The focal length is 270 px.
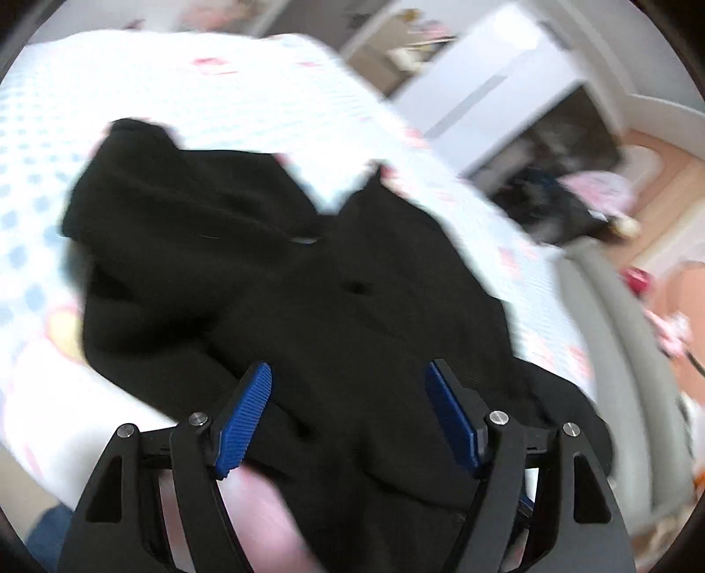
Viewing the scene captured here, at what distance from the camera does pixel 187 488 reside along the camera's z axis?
0.145 feet

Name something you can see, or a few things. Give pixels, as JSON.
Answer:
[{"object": "black zip-up garment", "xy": [317, 273]}, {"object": "grey bed rail", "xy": [625, 334]}, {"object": "white cabinet", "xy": [507, 87]}]

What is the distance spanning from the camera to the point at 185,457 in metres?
0.05

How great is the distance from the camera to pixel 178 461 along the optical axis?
5.2cm
